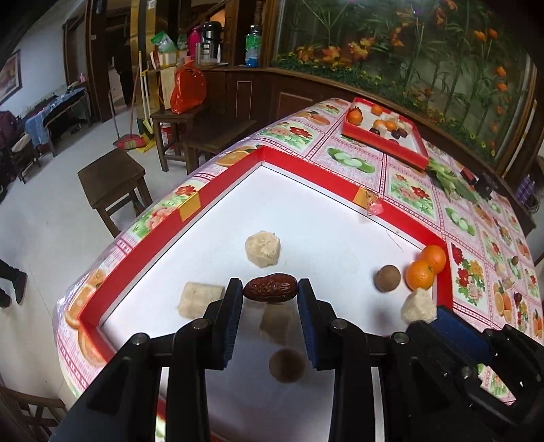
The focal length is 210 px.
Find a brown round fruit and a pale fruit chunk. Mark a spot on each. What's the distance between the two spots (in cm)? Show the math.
Brown round fruit: at (388, 276), depth ~ 14.2 cm
Pale fruit chunk: at (263, 244), depth ~ 15.0 cm
Offset in the image plane ~ 10.0 cm
Depth offset = 15.0 - 14.2 = 0.8 cm
Distance = sqrt(offset in the image plane**2 + depth offset**2) = sqrt(10.0**2 + 0.8**2) = 10.0 cm
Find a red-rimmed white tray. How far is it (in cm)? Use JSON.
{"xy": [331, 244], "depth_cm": 18.2}
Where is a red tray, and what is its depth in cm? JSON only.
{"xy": [414, 154], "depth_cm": 30.5}
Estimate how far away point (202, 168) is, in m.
0.24
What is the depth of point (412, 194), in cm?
26.6
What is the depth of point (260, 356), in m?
0.12
